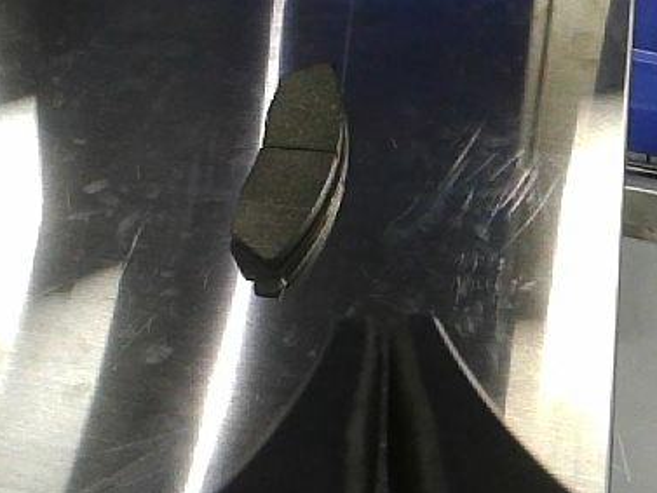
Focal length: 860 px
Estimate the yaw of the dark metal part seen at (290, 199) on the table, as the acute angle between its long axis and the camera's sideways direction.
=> 77 deg
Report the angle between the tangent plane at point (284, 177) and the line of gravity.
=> 89 deg
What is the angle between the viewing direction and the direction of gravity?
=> 32 deg
